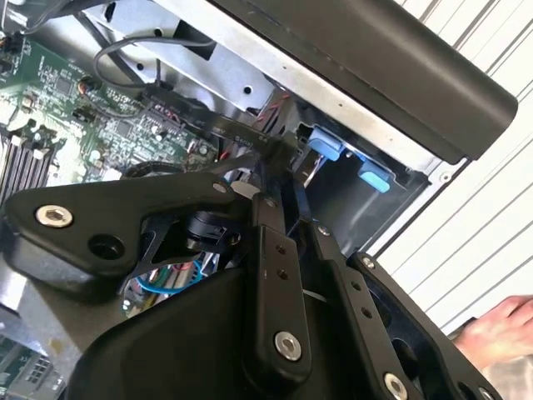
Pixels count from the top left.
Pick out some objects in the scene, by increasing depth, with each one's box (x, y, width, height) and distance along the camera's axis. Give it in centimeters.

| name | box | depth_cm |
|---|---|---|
| blue plastic latch | [307, 128, 37, 33] | 15.7 |
| black cable | [21, 0, 50, 35] | 15.9 |
| blue plastic latch | [358, 161, 33, 32] | 16.2 |
| black cable | [93, 36, 120, 53] | 19.6 |
| blue cable | [136, 260, 66, 35] | 24.9 |
| black cable | [74, 12, 69, 72] | 26.6 |
| black cable | [77, 81, 76, 39] | 27.2 |
| green circuit board | [0, 38, 217, 148] | 28.9 |

